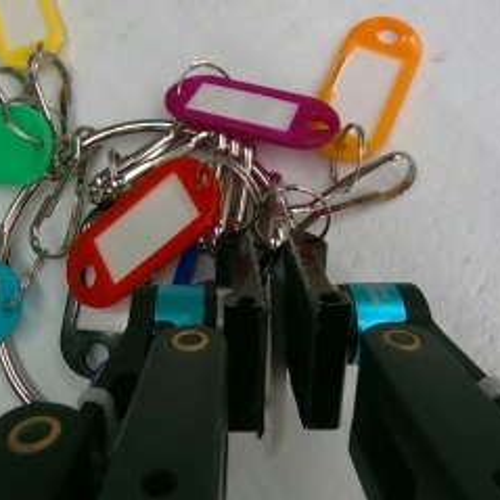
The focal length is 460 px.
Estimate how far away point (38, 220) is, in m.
0.129
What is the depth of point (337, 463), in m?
0.110
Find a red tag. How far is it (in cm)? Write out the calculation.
Location: (160, 218)
Endpoints: (74, 294), (212, 172)
Apparent span = sqrt((212 - 74)^2 + (294 - 172)^2) = 184 px
Actual span ≈ 4.8 cm
Depth = focal length * actual span / apparent span = 460 * 4.8 / 184 = 12.0 cm
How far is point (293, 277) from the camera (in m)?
0.091
